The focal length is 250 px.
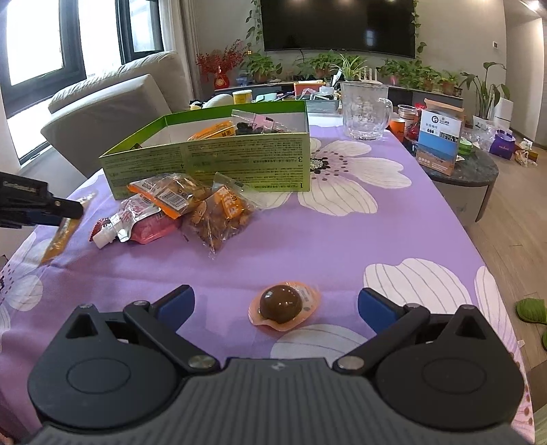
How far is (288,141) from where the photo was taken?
0.247 metres

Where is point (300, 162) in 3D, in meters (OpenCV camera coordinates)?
(0.025, -0.068, 0.261)

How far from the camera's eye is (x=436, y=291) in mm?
155

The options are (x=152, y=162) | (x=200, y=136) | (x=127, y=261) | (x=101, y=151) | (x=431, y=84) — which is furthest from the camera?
(x=431, y=84)

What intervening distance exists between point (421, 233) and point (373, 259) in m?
0.063

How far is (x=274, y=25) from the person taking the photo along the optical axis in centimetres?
195.8

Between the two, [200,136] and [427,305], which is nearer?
[427,305]

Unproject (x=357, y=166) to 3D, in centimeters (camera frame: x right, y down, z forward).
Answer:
(11.0, -8.3, 32.5)

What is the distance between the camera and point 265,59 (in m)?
2.105

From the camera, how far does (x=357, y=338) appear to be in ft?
0.453

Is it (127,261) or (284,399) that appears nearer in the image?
(284,399)

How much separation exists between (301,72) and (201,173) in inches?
98.71

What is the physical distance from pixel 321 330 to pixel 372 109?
37.5 cm

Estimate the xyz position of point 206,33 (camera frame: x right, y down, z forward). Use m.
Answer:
(-0.731, -2.030, 2.024)

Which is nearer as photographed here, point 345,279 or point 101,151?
point 345,279

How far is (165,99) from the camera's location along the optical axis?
2.240 ft

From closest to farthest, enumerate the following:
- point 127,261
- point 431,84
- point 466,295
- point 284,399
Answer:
point 284,399, point 466,295, point 127,261, point 431,84

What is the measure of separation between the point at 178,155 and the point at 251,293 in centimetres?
18.3

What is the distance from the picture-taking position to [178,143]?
256 mm

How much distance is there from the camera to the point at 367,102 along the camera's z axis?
37.4 centimetres

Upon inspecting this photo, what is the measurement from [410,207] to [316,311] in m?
0.161

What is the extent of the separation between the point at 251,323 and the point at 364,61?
2791 mm

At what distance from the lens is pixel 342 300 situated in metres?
0.163
